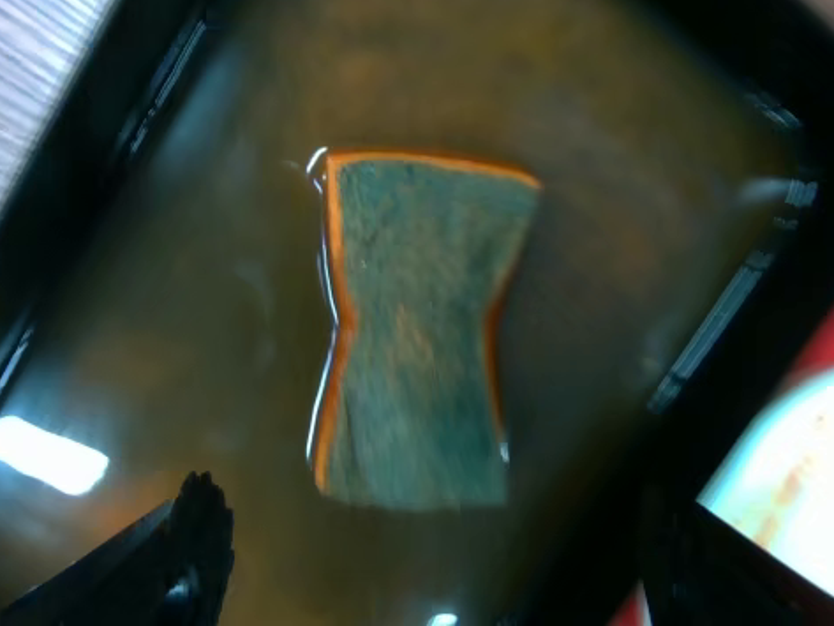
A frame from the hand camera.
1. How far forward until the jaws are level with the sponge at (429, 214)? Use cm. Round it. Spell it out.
Seven centimetres.
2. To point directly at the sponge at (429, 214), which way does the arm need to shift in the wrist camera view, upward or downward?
Up.
